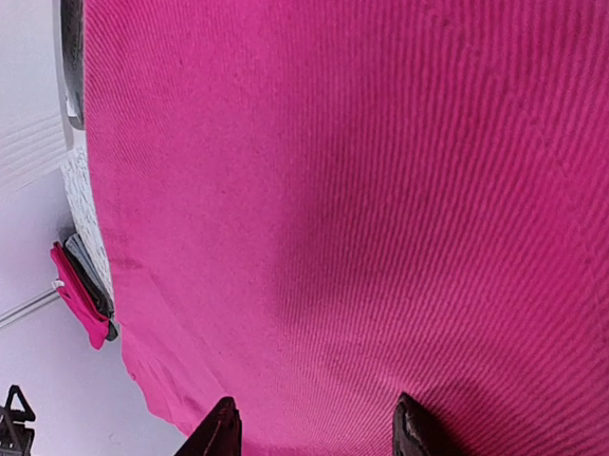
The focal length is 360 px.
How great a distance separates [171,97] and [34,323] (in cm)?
109.8

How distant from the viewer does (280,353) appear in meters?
0.128

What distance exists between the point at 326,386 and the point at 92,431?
1.007 metres

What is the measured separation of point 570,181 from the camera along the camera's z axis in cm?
4.4

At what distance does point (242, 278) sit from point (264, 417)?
94 mm

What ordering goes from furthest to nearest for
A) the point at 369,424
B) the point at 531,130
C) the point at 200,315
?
the point at 200,315, the point at 369,424, the point at 531,130

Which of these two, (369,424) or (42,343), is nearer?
(369,424)

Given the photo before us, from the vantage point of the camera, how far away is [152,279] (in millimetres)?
194

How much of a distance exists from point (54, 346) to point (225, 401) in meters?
1.062

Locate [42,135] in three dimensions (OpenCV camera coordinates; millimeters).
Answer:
(-179, -63, 196)

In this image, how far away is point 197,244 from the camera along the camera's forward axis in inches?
5.40

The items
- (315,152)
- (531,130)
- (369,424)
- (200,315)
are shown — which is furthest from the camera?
(200,315)

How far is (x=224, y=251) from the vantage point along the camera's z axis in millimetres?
125

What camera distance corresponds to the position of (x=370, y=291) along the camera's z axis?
3.20 inches

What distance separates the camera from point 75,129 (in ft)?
0.738

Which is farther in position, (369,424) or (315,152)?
(369,424)

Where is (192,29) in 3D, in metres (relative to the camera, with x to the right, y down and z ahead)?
(-0.031, -0.054, 0.085)

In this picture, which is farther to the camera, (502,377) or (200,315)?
(200,315)

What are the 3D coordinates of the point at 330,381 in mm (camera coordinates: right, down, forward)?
(8, 51, 112)

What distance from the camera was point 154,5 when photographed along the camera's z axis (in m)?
0.087

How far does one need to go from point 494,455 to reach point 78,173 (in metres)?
0.448

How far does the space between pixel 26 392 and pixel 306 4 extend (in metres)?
1.140

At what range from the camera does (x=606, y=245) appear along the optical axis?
4.2 cm
